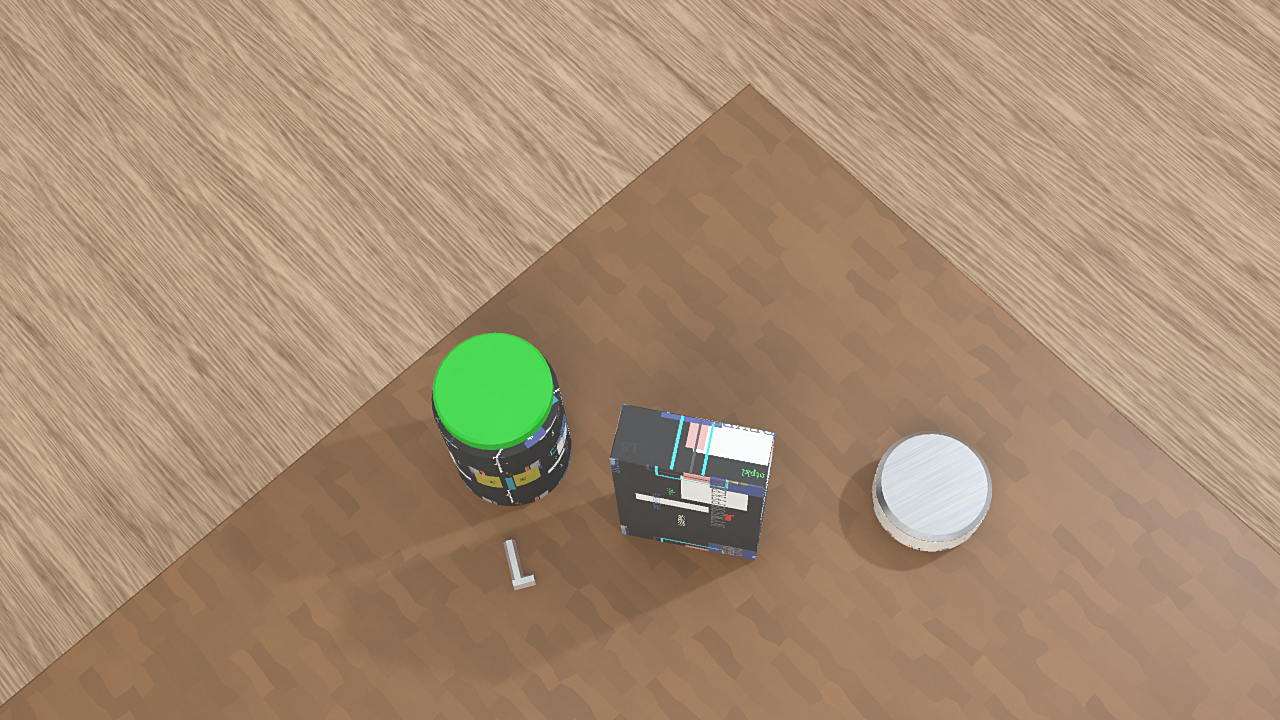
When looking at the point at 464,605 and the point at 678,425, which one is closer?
the point at 678,425

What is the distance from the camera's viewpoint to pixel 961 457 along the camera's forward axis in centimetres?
115.4

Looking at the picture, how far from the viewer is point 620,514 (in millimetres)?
1129

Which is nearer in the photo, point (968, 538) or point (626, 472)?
point (626, 472)

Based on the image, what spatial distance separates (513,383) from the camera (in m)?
1.08

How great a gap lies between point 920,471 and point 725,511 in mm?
171

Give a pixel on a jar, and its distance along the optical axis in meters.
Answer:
(502, 418), 1.067 meters

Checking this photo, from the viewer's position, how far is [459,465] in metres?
1.13

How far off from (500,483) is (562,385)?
0.12 m

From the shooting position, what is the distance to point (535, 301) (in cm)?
125.2

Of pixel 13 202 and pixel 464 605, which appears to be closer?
pixel 464 605

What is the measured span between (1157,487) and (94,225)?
1616mm

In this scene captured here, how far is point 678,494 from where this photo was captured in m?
1.05

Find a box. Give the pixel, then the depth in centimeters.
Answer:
[691,480], 101.9 centimeters

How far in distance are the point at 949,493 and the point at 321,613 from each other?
1.540 ft

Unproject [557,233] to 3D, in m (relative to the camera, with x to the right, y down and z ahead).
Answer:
(-0.117, -0.179, 2.224)

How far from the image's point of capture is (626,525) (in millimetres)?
1152

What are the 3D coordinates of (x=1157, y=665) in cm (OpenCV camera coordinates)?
(37.1, 21.9, 112.6)

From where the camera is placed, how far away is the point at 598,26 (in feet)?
7.72
